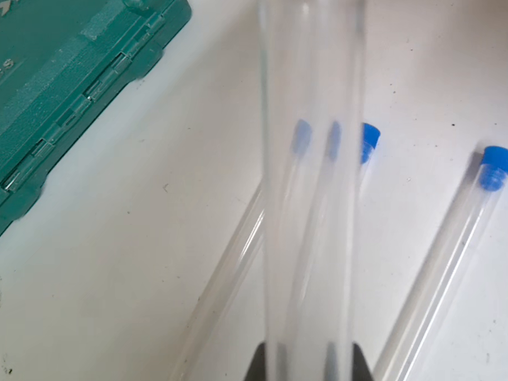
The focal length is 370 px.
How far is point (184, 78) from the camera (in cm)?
27.3
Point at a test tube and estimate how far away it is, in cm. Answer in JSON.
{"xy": [427, 302], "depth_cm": 19.2}
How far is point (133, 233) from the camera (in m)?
0.237
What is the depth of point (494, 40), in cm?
23.8
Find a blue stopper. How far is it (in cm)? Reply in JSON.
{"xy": [497, 160], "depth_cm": 20.2}
